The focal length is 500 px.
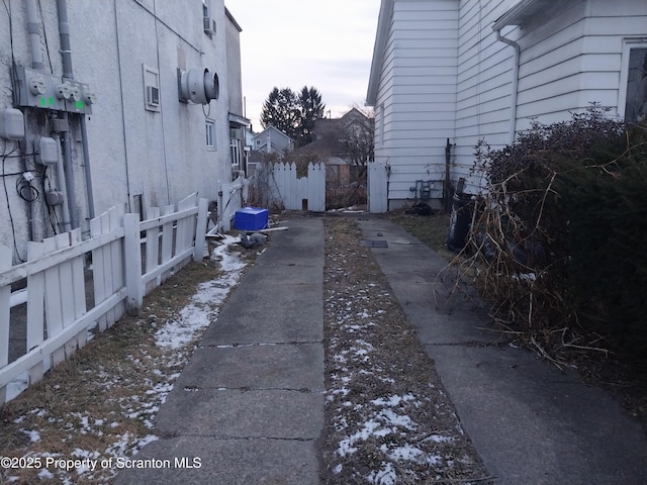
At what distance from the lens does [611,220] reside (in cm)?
315

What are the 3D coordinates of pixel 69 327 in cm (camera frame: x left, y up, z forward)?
(191, -64, 375)

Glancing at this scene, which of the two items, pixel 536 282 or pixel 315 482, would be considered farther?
pixel 536 282

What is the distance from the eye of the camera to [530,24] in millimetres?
7488

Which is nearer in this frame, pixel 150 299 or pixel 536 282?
pixel 536 282

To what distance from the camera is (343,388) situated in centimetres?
350

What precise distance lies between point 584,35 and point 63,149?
648 cm

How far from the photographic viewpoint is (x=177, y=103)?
10492mm

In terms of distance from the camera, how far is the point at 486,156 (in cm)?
561

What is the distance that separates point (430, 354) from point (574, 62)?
439 cm

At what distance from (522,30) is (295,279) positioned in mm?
5328

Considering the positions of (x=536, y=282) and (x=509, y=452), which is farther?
(x=536, y=282)

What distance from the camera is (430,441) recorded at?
285 centimetres

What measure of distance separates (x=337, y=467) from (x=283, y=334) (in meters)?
1.98

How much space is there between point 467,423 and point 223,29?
14.5 m

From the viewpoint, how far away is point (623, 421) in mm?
3051

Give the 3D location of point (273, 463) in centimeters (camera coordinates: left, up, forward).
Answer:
(27, -118, 267)

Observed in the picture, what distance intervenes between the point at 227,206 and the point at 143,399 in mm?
6528

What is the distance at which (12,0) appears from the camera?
5297 mm

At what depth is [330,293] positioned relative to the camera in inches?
230

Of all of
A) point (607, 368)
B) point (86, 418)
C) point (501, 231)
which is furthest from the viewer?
point (501, 231)

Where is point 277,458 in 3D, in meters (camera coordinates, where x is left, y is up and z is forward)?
(0.25, -1.17, 2.71)

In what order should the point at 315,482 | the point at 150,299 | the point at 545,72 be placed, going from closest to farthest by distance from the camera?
the point at 315,482
the point at 150,299
the point at 545,72
